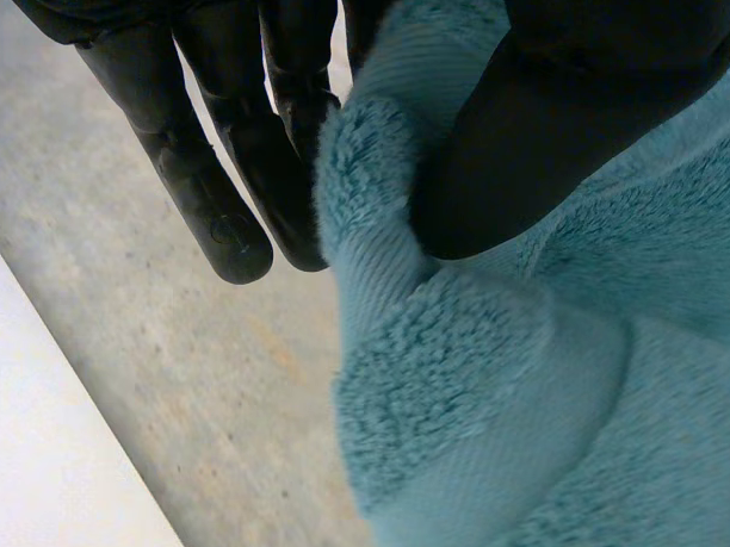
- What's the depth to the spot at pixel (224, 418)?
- 56.6 centimetres
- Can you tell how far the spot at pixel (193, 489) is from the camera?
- 54.8 centimetres
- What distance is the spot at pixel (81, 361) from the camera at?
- 61.9 centimetres
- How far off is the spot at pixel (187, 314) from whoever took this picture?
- 61.1 centimetres
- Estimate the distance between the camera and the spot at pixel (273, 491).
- 53.4 centimetres
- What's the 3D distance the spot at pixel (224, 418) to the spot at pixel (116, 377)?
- 16.3 centimetres
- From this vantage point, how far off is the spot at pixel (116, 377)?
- 60.3 centimetres
